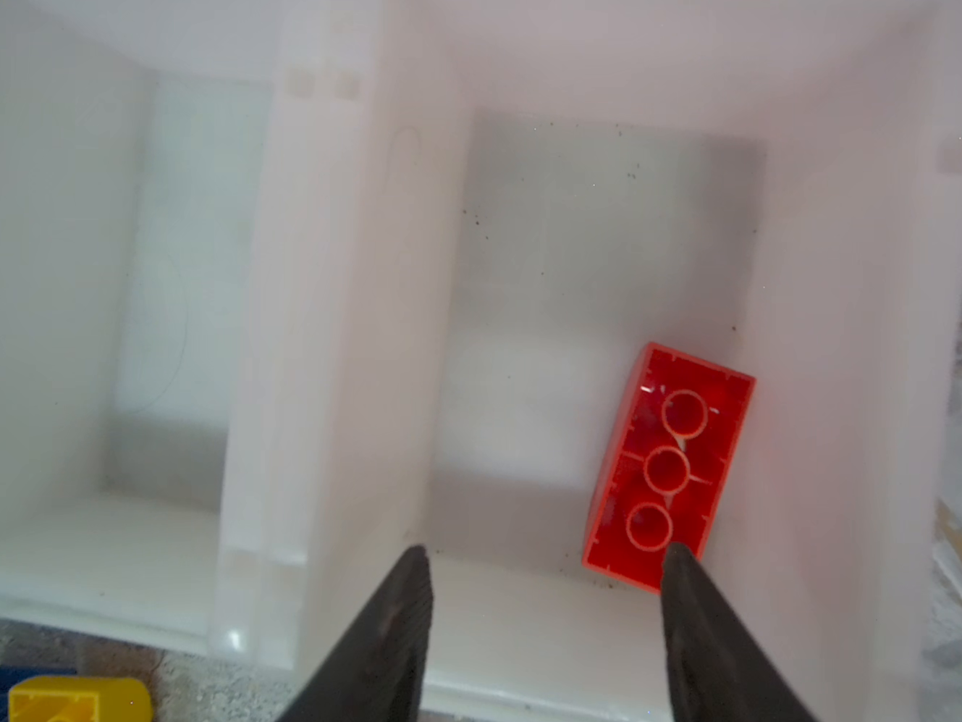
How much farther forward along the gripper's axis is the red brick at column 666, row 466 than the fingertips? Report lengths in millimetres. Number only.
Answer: 45
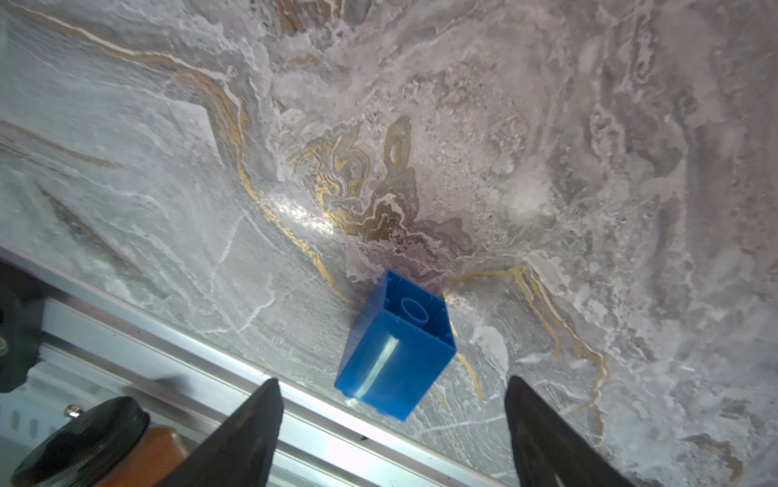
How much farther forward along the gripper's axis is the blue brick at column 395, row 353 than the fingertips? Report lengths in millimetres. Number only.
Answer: 9
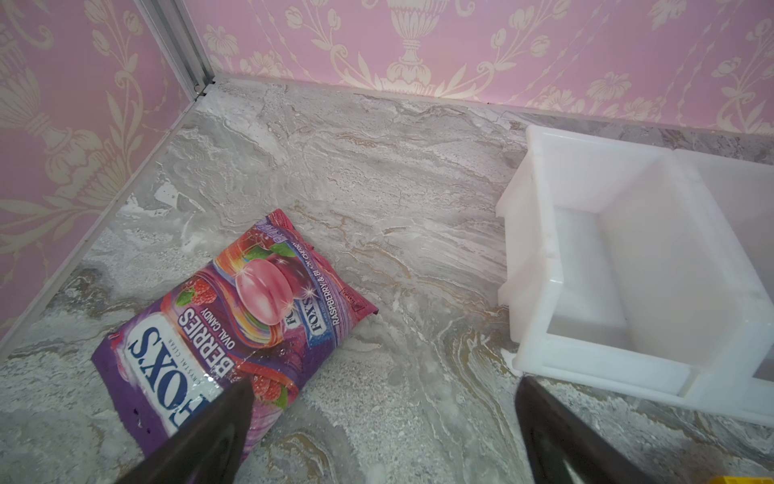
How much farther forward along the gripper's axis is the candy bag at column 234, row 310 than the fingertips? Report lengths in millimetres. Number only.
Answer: 84
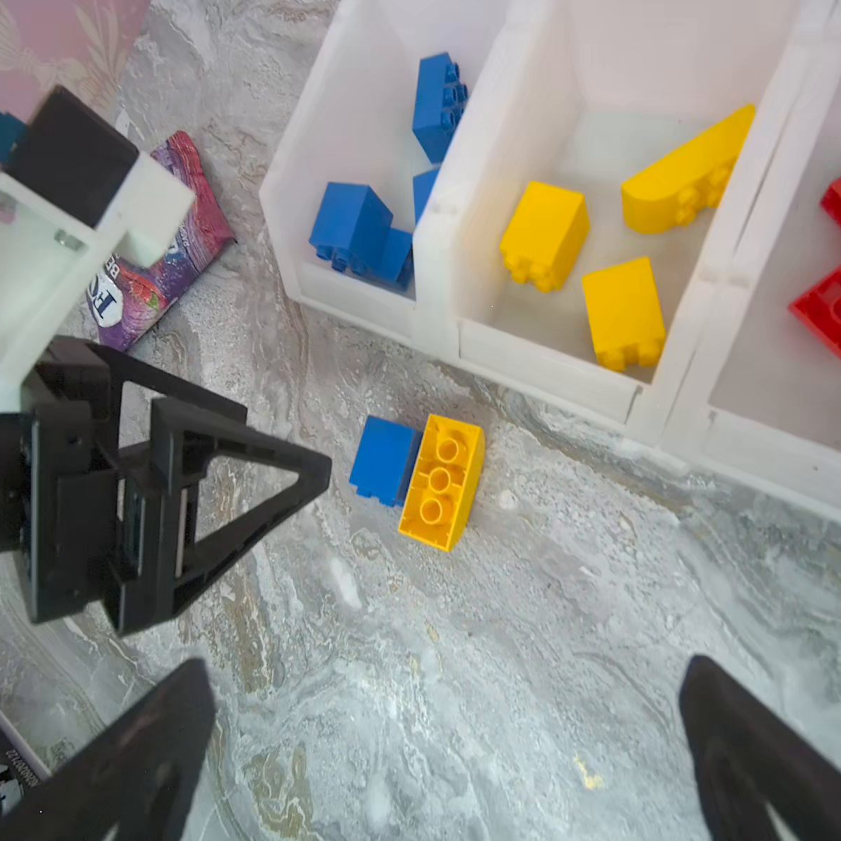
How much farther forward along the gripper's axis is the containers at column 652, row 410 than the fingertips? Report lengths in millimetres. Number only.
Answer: 123
